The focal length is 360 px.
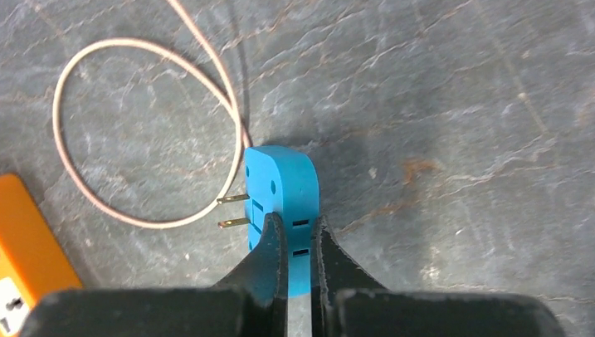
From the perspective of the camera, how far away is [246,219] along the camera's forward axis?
0.181 metres

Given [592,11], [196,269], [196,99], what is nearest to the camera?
[592,11]

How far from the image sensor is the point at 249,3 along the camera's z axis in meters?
0.178

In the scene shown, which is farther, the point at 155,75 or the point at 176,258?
the point at 176,258

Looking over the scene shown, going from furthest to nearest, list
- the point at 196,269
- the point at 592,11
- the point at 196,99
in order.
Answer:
the point at 196,269
the point at 196,99
the point at 592,11

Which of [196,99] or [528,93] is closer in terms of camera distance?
[528,93]

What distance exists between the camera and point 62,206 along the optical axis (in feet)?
0.774

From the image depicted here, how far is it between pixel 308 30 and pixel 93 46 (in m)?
0.120

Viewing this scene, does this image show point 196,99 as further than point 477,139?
Yes

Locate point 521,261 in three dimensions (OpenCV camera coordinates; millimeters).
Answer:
(108, 45, 167)

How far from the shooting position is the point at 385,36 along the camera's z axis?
0.540 ft

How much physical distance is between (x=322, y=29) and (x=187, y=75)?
75 millimetres

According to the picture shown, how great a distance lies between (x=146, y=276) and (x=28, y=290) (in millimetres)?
67

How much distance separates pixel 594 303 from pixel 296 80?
177 mm

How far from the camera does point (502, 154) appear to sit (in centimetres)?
16.1

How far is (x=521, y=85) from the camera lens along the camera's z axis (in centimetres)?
15.4

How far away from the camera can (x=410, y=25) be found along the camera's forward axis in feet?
0.527

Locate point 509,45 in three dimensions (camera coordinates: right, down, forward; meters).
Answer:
(0.091, -0.053, 0.152)

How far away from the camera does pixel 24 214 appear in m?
0.232

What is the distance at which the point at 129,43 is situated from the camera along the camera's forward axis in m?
0.192

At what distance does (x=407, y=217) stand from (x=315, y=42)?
96 mm

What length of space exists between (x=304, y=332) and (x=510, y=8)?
0.152 m

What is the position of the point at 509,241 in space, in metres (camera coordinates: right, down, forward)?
(0.101, 0.035, 0.167)
